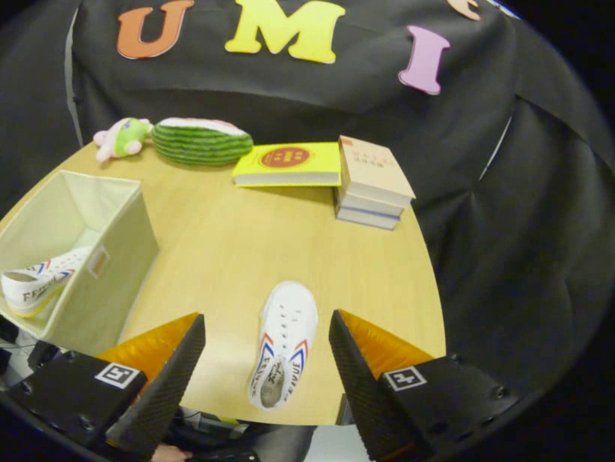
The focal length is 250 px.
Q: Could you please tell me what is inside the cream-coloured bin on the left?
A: A white shoe with coloured stripes is in the bin.
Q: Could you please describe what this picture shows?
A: A gripper is held over a light wooden table with white shoes, a fabric bin, books and soft-looking toys on it, in front of a black cloth backdrop with colourful letters.
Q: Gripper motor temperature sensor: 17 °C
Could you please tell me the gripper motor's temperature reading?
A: 17 °C
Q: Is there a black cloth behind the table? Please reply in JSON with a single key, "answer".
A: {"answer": "yes"}
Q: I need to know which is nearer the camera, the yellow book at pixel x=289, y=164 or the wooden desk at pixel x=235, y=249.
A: For the yellow book at pixel x=289, y=164 versus the wooden desk at pixel x=235, y=249, closer to the camera is the wooden desk.
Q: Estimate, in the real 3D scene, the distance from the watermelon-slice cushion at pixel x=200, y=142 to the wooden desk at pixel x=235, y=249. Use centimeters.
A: Going straight from the watermelon-slice cushion at pixel x=200, y=142 to the wooden desk at pixel x=235, y=249 covers 34.1 cm.
